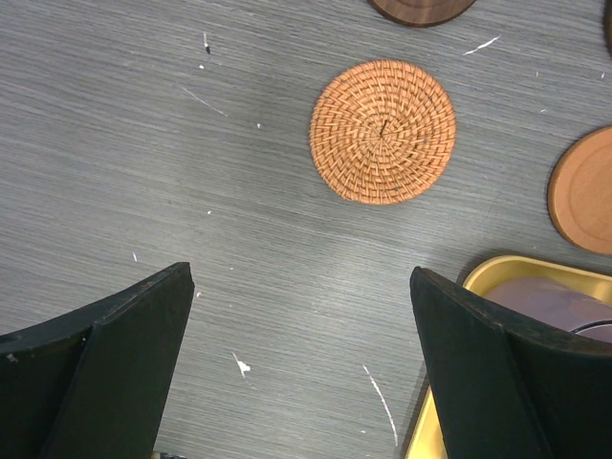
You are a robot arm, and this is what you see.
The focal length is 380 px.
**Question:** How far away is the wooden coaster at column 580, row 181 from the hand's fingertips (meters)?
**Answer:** 0.225 meters

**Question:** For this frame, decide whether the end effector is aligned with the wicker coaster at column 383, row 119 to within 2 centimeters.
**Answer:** no

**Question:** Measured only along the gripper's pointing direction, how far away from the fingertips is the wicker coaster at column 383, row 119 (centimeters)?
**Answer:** 13.8 centimeters

